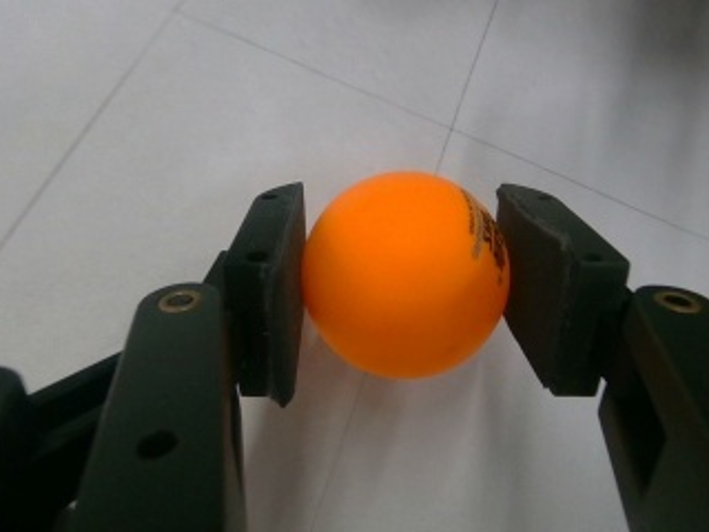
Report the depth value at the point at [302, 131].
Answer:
around 14.2cm
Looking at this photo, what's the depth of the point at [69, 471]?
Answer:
around 6.4cm
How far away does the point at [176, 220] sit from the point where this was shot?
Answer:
around 12.6cm
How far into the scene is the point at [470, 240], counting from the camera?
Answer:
around 7.3cm
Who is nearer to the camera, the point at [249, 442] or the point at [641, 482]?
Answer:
the point at [641, 482]
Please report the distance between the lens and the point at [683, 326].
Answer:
around 6.7cm
